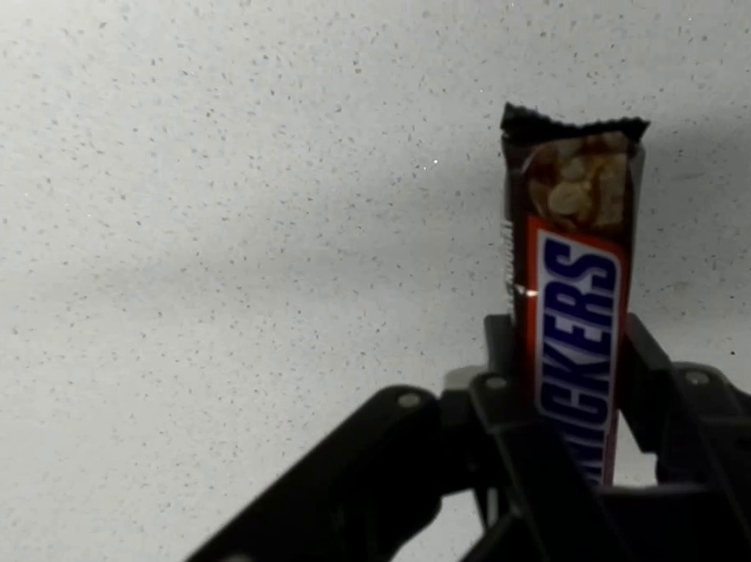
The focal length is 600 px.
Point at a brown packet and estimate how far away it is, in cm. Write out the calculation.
Pixel: (573, 163)
Edges: (506, 289), (627, 301)
Apparent size = sqrt((627 - 506)^2 + (301 - 289)^2) = 122 px
Actual size ≈ 2.8 cm
Distance from the camera = focal length * actual size / apparent size = 600 * 2.8 / 122 = 13.8 cm
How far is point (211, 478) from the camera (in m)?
0.439
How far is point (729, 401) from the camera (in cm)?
11.4
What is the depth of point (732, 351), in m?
0.403
